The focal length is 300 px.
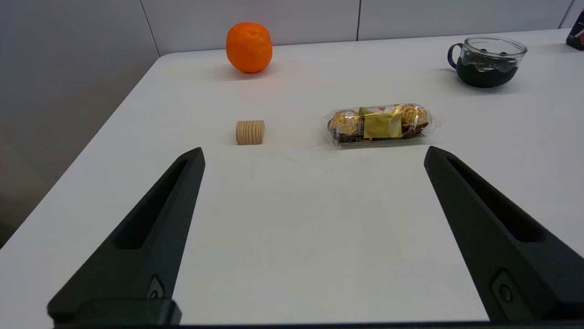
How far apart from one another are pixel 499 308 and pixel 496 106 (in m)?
0.381

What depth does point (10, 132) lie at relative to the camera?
0.693m

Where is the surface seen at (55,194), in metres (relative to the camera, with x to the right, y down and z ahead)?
(-0.246, 0.026, 0.297)

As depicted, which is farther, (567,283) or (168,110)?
(168,110)

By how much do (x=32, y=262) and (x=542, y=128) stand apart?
20.72 inches

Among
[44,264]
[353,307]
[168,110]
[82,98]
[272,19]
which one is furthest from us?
[82,98]

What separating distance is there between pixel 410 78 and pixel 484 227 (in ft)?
1.360

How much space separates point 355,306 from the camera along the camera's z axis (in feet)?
0.653

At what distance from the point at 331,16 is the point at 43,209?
20.84 inches

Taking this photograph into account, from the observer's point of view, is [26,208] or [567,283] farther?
[26,208]

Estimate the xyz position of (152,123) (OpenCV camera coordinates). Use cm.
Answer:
(-19.3, -6.1, 39.1)

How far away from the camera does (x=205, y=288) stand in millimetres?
215

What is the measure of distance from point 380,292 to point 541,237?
0.146 metres

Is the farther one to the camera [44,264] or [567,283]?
[44,264]

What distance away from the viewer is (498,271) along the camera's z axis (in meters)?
0.079

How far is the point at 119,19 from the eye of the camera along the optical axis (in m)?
0.545

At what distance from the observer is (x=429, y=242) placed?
0.764 ft

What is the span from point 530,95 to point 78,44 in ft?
2.550

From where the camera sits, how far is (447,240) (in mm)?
234

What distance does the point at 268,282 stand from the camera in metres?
0.215

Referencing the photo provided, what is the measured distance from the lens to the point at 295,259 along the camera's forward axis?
0.228 meters

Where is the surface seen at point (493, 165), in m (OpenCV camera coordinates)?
(0.200, -0.003, 0.296)

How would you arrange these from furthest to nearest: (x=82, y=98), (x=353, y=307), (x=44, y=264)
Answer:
(x=82, y=98), (x=44, y=264), (x=353, y=307)
